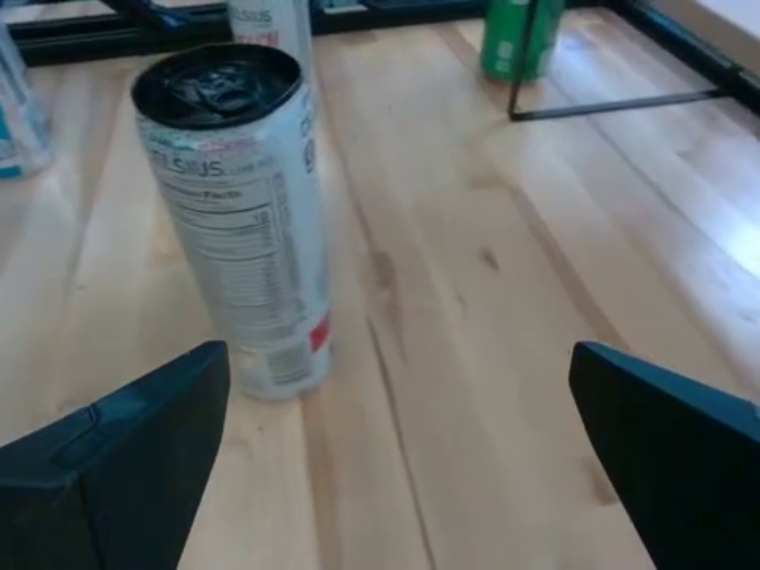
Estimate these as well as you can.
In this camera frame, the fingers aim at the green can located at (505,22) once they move up.
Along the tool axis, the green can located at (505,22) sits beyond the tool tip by 382 millimeters.
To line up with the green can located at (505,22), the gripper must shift right.
